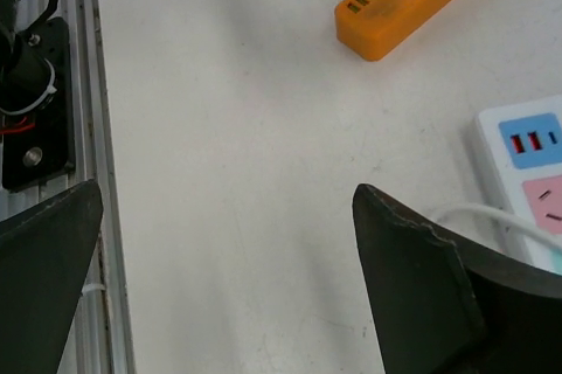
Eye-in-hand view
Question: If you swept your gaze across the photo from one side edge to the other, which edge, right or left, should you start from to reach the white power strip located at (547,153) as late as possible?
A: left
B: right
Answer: A

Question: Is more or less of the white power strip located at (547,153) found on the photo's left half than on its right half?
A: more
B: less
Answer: B

